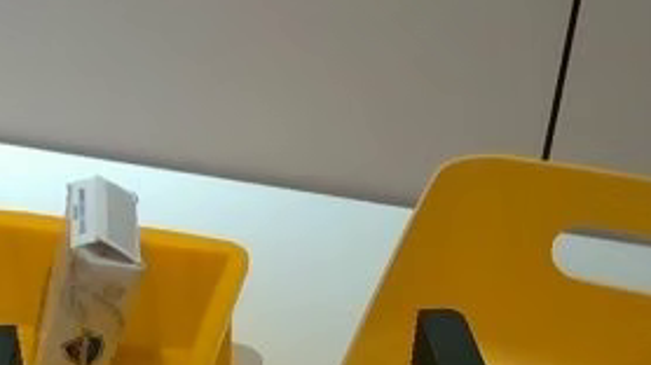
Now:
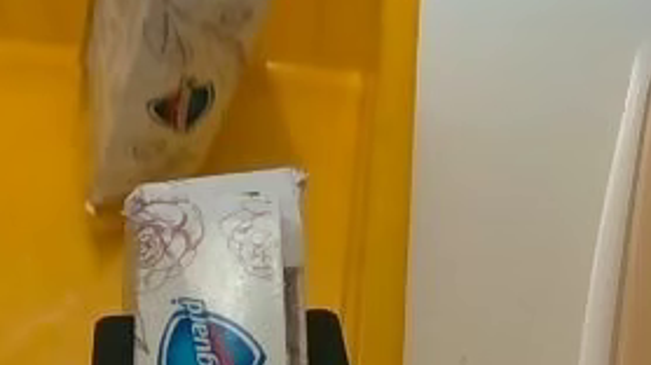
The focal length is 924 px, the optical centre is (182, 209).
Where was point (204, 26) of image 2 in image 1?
[95, 296]
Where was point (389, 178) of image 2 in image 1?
out of view
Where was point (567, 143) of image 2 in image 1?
out of view
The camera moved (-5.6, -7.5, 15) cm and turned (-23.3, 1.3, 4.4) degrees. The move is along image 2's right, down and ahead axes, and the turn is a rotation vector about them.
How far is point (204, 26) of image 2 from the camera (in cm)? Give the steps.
Same point in image 1: (95, 296)
Lens distortion: small
Without the rotation = (95, 296) rotated by (23.3, -1.3, -4.4) degrees = (61, -82)
Parallax in x = 61 − 204 = -143 px
Pixels from centre = 61 − 182 = -121 px
Depth = (focal length × move right − pixels from centre × move ahead) / parallax = (924 × (-5.6) − (-121) × 15) / (-143) = (-5174.4 − (-1815)) / (-143) = -3359.4 / (-143) = 23.5 cm
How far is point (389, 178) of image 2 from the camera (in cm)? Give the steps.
Same point in image 1: out of view, so can't triangulate
Estimated depth ≈ 22.6 cm
